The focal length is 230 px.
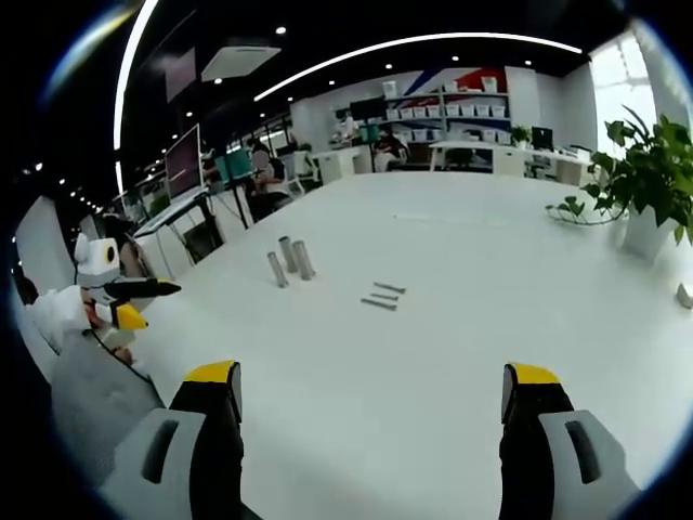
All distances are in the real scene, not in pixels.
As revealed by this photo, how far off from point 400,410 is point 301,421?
3.68 inches

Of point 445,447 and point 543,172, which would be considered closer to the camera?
point 445,447

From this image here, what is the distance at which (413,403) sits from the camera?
0.18 m

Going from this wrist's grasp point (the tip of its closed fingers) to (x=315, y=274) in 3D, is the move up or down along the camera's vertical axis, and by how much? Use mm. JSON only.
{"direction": "up", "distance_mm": 46}

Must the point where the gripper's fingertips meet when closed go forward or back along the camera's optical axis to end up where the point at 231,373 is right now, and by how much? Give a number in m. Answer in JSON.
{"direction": "back", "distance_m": 0.043}

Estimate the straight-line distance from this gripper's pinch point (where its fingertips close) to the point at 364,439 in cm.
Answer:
9.4

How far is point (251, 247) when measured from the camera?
56.5 cm

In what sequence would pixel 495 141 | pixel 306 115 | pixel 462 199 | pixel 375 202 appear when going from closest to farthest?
pixel 462 199, pixel 375 202, pixel 495 141, pixel 306 115

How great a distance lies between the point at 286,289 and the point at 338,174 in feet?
10.94

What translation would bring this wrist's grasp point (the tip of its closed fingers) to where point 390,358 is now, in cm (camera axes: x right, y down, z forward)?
(2.8, 3.6, 10.5)

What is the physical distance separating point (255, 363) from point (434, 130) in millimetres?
5407

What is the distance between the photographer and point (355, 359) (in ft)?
0.78

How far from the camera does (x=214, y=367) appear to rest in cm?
8.2

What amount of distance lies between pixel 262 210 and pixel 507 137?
476.5 centimetres

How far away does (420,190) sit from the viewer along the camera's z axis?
2.427ft

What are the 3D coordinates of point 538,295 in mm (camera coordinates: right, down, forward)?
(251, 41, 252)

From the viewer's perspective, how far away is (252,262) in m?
0.48

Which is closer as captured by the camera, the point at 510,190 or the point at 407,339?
the point at 407,339

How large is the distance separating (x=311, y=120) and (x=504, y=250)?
20.532ft

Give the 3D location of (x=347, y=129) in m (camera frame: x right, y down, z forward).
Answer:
(-0.264, -2.818, 4.189)

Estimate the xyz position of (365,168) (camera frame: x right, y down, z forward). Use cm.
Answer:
(10.1, -173.2, 386.7)

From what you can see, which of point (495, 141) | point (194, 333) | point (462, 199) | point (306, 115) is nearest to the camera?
point (194, 333)

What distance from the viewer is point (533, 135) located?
2228 millimetres

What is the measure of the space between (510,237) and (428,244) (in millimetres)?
176

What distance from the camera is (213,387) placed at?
0.226 feet

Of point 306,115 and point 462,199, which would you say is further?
point 306,115

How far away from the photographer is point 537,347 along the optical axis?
19.0 cm
